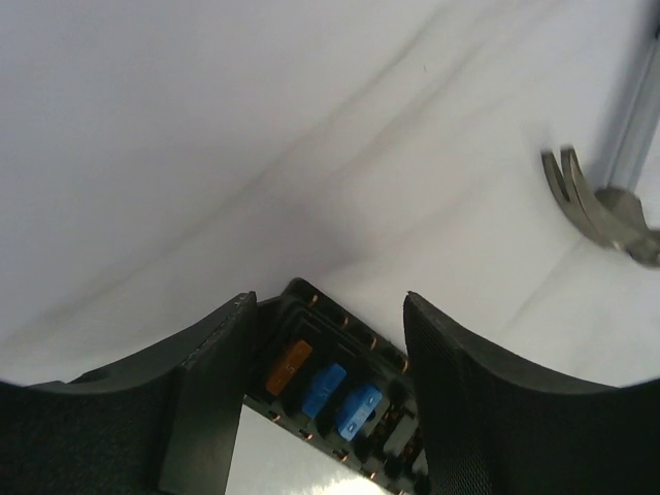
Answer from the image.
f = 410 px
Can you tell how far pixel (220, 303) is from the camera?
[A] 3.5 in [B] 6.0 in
B
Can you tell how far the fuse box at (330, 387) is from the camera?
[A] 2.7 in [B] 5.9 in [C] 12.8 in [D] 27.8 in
B
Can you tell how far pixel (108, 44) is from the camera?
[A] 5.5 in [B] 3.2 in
A
